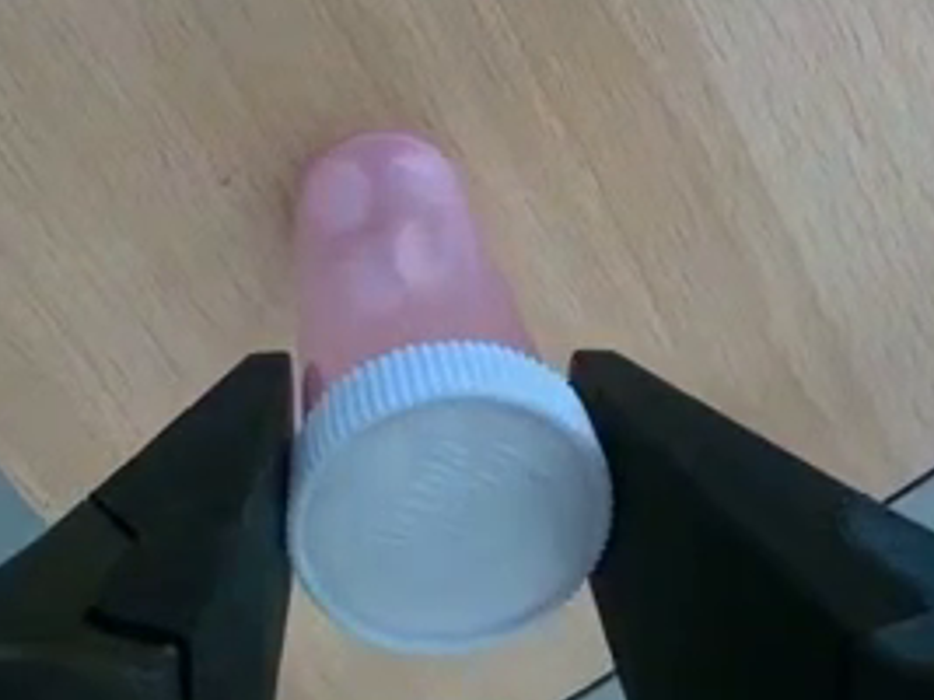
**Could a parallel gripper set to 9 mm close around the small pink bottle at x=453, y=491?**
No

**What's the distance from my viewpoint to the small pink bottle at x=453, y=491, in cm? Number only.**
9

